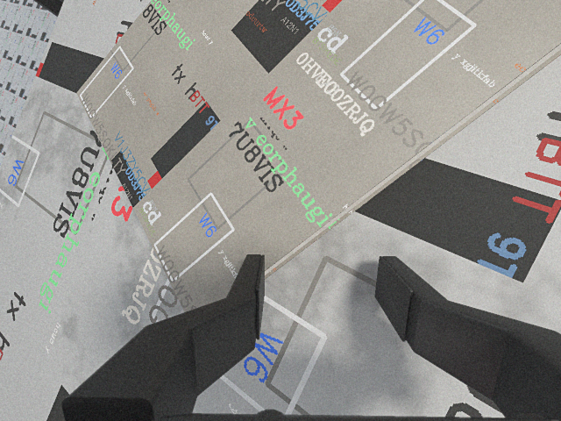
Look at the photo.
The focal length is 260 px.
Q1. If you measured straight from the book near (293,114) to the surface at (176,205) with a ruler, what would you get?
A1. Roughly 69 mm.

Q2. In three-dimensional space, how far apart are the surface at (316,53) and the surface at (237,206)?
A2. Roughly 72 mm.

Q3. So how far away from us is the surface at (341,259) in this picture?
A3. Roughly 115 mm.

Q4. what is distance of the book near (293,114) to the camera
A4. Roughly 108 mm.

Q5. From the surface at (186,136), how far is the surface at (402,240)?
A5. Roughly 111 mm.

